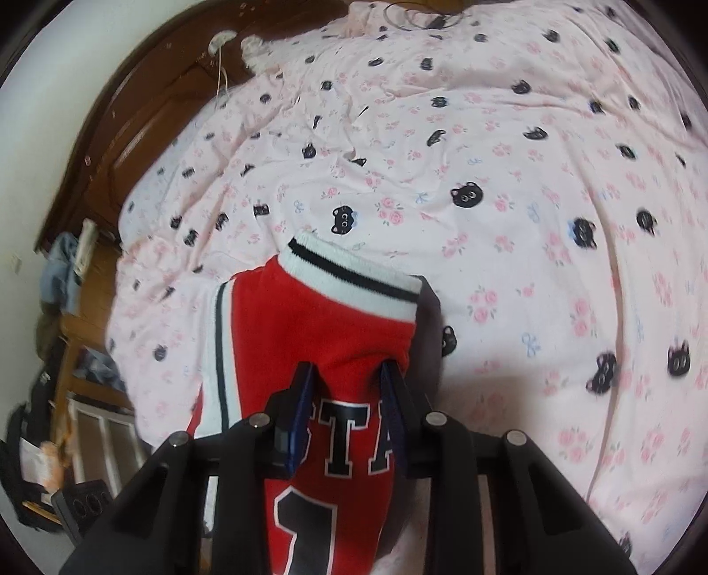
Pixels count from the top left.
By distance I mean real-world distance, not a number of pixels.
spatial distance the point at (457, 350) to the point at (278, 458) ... 159mm
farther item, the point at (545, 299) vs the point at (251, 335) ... the point at (545, 299)
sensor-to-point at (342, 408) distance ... 110mm
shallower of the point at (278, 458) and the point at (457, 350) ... the point at (278, 458)
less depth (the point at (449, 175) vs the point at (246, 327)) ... the point at (246, 327)
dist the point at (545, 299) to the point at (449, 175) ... 168mm
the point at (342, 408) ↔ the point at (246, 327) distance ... 61mm
